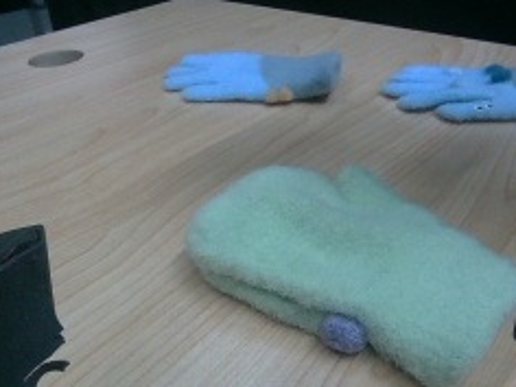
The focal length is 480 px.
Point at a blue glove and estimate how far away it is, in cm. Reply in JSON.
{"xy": [215, 77], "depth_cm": 34.7}
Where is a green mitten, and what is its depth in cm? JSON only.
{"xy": [335, 256], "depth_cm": 17.0}
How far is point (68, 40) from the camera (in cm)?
47.7
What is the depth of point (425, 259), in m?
0.16
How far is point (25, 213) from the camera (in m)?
0.23
